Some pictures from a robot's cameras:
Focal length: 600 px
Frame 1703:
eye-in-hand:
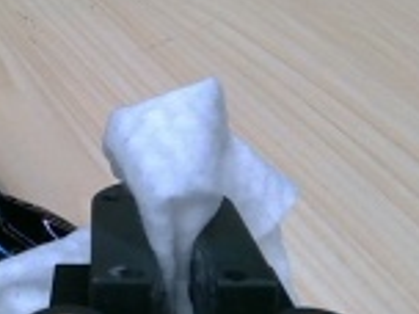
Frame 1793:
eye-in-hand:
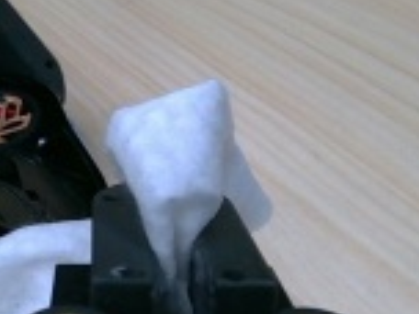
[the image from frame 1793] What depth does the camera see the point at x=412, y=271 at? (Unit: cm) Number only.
18.4
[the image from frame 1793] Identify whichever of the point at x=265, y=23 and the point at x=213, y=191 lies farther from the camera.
point at x=265, y=23
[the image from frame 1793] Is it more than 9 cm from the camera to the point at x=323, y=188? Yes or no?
yes
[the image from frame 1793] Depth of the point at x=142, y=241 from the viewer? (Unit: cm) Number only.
8.5
